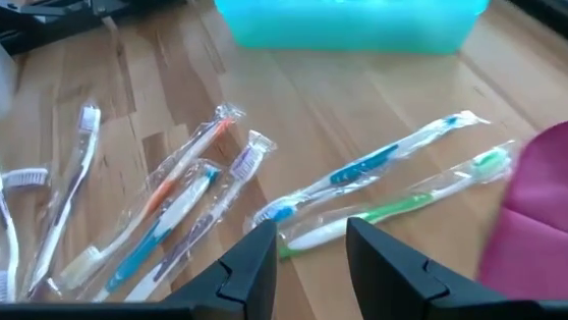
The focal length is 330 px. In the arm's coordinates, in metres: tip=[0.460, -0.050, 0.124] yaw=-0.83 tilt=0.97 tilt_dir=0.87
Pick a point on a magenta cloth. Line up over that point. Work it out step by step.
Magenta cloth: at (542, 263)
Where the gripper would land: (337, 312)
Error right in the picture ~ 0.133 m
Error up in the picture ~ 0.025 m
Picture right, in the arm's axes = (cos(yaw), sin(yaw)) = (cos(-0.83), sin(-0.83)) = (0.675, -0.738)
Picture up, in the arm's axes = (-sin(yaw), cos(yaw)) = (0.738, 0.675)
Move = error right * picture right + error up * picture up = 0.133 * (0.675, -0.738) + 0.025 * (0.738, 0.675) = (0.108, -0.081) m
Target = tip + move = (0.460, -0.050) + (0.108, -0.081) = (0.568, -0.131) m
Length of the move = sqrt(0.108**2 + (-0.081)**2) = 0.135 m
Lined up already (within 0.02 m)? 0.135 >= 0.02, so no
